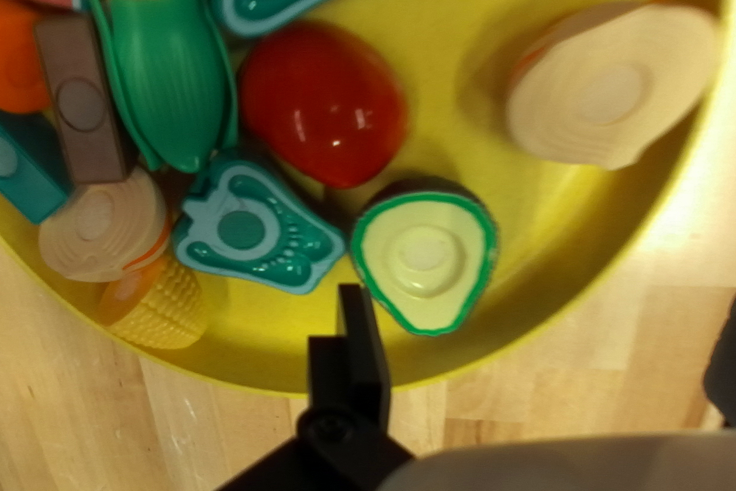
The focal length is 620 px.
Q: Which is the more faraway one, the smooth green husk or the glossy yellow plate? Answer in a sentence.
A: The glossy yellow plate is the more distant one.
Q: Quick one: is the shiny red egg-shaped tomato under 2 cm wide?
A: Nope
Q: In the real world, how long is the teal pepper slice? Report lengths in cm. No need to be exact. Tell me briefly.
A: 6 cm.
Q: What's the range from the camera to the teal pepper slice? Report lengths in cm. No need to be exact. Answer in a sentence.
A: That's 22 cm.
